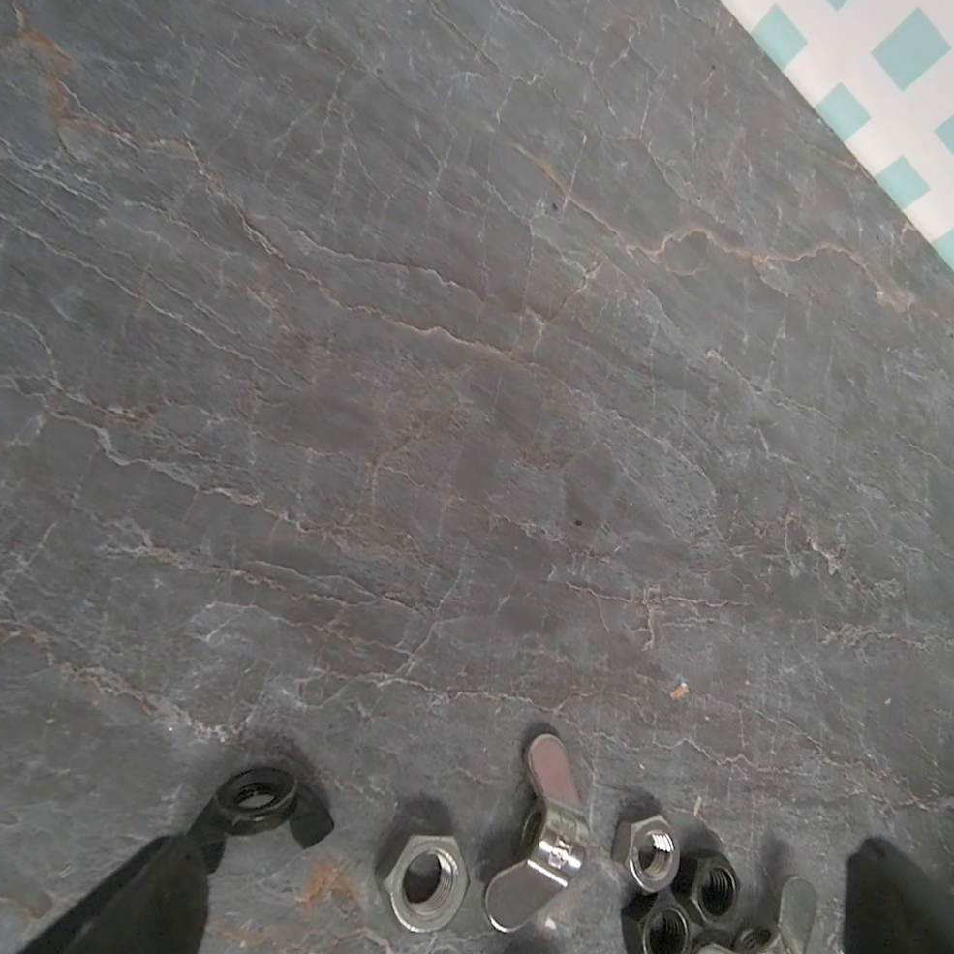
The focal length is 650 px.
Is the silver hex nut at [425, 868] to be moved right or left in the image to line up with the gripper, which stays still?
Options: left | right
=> right
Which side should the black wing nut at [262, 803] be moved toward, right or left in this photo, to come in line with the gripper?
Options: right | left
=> right
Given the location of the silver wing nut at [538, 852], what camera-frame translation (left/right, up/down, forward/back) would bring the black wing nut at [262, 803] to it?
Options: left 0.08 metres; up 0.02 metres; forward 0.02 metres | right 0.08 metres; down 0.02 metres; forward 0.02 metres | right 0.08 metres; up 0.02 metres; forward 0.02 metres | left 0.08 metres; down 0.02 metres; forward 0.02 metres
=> right 0.08 metres; down 0.02 metres; forward 0.02 metres
